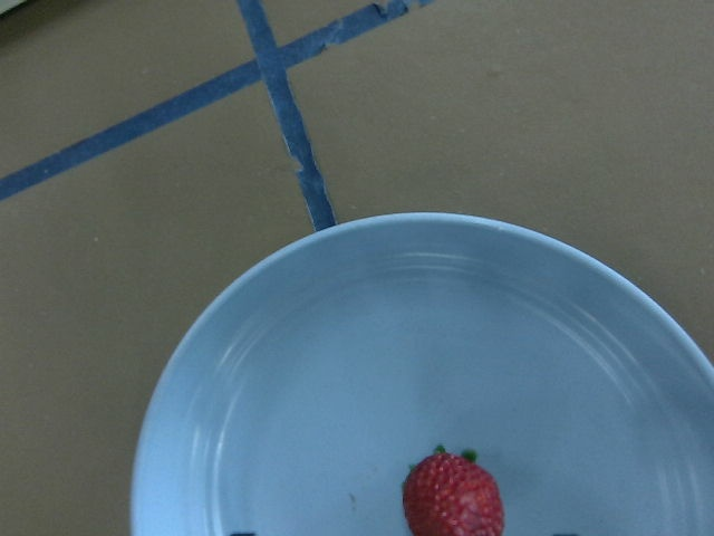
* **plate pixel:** x=335, y=369
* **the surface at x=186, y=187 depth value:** 22 cm
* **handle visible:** NO
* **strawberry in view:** YES
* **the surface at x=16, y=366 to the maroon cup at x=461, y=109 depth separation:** Can't see any maroon cup
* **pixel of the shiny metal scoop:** Not visible
